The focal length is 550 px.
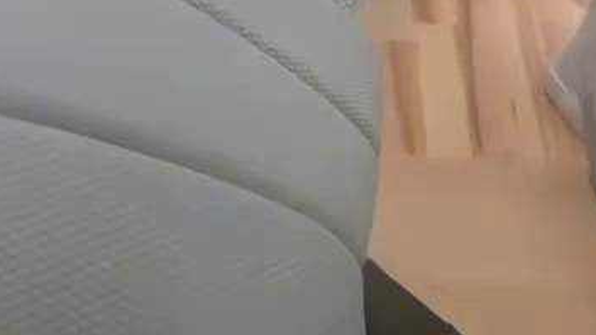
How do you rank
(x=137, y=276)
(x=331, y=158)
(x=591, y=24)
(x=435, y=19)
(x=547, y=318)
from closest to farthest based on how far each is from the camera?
(x=137, y=276), (x=331, y=158), (x=547, y=318), (x=591, y=24), (x=435, y=19)

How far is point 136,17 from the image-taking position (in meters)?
0.06

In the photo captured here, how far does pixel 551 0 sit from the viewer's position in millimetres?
625

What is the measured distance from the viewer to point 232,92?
68 millimetres

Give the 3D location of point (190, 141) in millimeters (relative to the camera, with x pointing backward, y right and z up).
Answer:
(-63, -12, 3)

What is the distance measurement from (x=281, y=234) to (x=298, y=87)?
0.069 feet

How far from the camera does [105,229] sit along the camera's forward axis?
2.14 inches

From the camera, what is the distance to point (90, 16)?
61 mm

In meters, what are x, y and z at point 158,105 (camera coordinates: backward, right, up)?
(-0.062, -0.016, 0.007)

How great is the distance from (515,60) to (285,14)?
1.819 feet

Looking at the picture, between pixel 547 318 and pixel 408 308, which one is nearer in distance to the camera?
pixel 408 308

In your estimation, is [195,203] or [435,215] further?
[435,215]

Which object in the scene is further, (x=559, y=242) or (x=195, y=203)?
(x=559, y=242)

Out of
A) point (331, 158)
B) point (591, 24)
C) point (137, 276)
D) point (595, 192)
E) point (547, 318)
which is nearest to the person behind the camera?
point (137, 276)

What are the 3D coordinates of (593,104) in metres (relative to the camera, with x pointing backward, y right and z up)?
(-0.329, 0.176, 0.038)

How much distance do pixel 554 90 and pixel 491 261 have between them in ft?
1.03

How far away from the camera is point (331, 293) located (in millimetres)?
72

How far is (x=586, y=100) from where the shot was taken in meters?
0.34

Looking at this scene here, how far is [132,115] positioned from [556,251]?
11.68 inches

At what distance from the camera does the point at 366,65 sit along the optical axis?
0.292ft

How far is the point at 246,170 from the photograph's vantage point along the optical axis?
0.07 meters

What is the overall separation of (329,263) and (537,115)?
0.52m

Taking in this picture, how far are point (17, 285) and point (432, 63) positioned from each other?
0.55 meters
